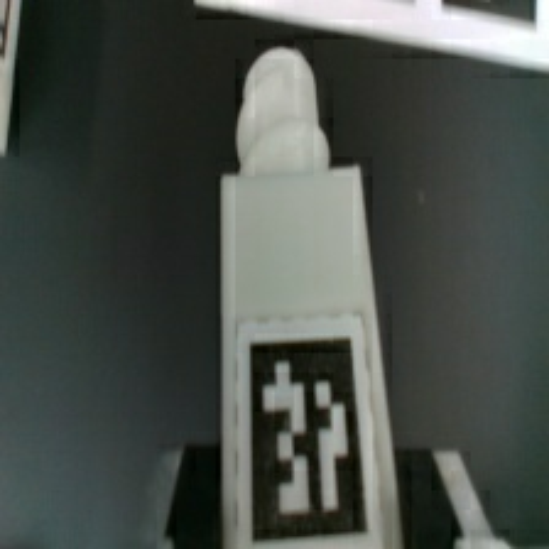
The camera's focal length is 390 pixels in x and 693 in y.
Along the viewing direction, how far away is pixel (74, 140)?
Options: 29.1 cm | 51.9 cm | 16.4 cm
16.4 cm
Taking 30 cm as the threshold, is pixel (518, 442) beyond it from the camera?
Options: Yes | No
No
How far from the camera would you say pixel (25, 511) is?
Options: 7.6 cm | 16.0 cm
16.0 cm
